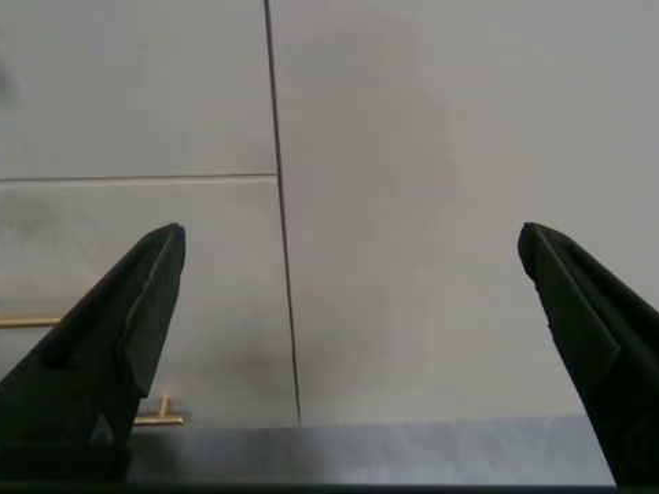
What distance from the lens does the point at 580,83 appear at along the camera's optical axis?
0.795ft

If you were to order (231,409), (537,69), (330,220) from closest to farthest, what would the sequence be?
1. (537,69)
2. (330,220)
3. (231,409)

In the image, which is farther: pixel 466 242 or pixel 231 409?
pixel 231 409

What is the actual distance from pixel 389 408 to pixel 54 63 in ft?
2.013

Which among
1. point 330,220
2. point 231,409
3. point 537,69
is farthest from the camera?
point 231,409

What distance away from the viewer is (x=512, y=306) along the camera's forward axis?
1.471 feet

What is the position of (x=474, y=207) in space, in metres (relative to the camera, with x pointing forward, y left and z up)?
(0.323, -0.104, 0.028)

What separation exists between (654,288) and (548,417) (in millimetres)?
372

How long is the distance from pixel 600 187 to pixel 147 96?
298 millimetres

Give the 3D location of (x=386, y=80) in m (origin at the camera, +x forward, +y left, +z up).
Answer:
(0.234, -0.030, 0.088)

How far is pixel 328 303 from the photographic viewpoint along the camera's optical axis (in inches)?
16.44

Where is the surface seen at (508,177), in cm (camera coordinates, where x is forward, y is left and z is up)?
(30.0, -12.0, 4.7)

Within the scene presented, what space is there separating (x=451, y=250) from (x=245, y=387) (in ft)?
1.150

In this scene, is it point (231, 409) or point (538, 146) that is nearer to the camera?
point (538, 146)

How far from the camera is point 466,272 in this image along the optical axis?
0.392 metres

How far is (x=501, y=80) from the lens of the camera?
0.239m

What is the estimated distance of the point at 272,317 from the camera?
43.2 centimetres

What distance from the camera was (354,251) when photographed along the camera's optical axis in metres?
0.356

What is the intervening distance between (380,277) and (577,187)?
165 mm

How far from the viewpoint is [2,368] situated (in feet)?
1.572

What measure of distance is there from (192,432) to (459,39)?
2.280ft

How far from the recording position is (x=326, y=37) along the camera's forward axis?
214 mm
